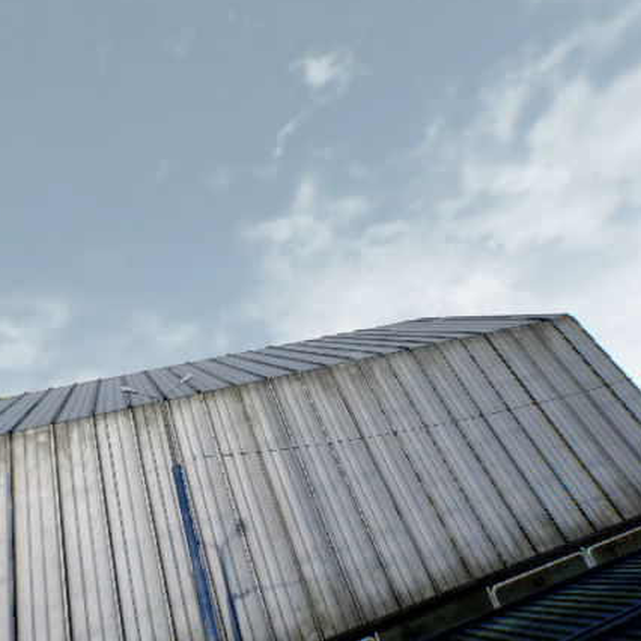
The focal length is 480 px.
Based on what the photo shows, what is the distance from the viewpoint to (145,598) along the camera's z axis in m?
14.1

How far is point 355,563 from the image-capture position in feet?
53.9

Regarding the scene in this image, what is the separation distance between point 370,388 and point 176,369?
13419mm

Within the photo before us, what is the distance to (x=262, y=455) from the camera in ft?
59.7

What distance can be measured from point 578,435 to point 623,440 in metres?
2.11

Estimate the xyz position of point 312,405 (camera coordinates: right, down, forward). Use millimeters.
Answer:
(-435, 3643, 20106)

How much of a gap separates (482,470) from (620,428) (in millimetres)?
7677

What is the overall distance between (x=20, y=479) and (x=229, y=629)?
8712mm

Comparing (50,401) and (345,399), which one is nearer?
(345,399)

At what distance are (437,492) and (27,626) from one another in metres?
14.5

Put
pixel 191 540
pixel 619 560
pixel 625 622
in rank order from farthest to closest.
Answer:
1. pixel 191 540
2. pixel 619 560
3. pixel 625 622

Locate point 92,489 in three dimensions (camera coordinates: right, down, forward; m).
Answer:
(-8.02, 5.99, 15.81)

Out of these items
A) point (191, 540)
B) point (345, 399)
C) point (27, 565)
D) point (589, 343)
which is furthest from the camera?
point (589, 343)

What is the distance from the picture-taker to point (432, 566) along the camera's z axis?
55.8 feet

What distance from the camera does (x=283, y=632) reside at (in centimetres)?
1451

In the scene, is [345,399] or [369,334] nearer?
[345,399]

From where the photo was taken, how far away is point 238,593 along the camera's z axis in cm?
1489

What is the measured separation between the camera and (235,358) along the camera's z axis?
3004 centimetres

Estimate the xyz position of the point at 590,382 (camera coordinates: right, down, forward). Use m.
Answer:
(12.75, 3.13, 24.68)

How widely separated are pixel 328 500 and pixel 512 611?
31.0 feet

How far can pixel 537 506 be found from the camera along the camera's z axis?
64.2 feet

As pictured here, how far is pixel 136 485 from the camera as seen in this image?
53.4 feet

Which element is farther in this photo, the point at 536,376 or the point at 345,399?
the point at 536,376
